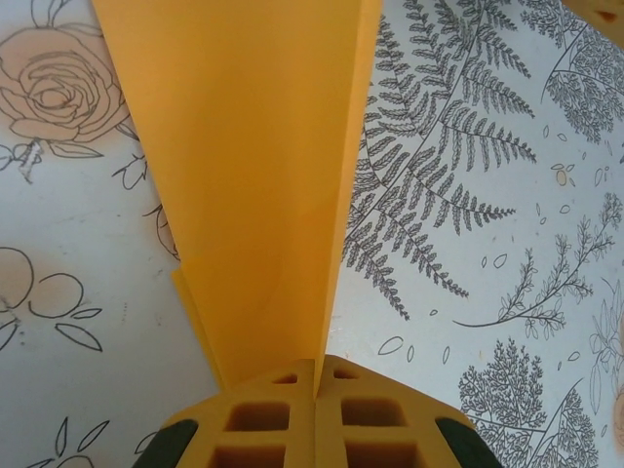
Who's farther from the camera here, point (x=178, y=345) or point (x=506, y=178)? point (x=506, y=178)
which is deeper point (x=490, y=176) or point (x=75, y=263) point (x=490, y=176)
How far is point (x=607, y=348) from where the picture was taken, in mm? ~173 millimetres
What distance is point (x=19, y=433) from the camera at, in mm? ~73 millimetres
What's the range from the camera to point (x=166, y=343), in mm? ~87 millimetres
